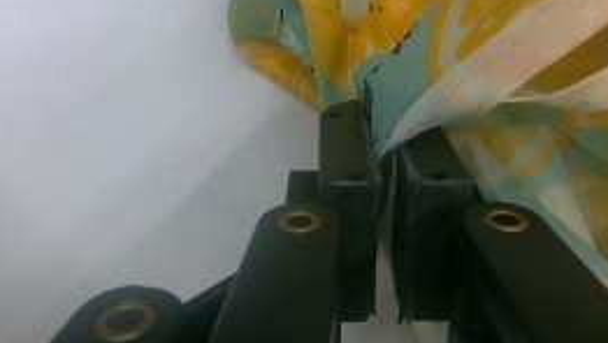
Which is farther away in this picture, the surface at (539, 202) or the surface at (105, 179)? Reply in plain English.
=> Comparing the surface at (105, 179) and the surface at (539, 202), the more distant object is the surface at (105, 179).
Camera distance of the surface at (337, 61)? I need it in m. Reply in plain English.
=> The range from the camera to the surface at (337, 61) is 0.116 m.
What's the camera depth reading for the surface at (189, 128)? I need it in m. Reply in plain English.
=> As far as I can tell, the surface at (189, 128) is 0.126 m from the camera.
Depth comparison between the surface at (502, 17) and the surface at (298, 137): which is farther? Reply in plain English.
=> Of the surface at (502, 17) and the surface at (298, 137), the one farther from the camera is the surface at (298, 137).
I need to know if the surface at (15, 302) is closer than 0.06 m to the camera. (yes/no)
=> No
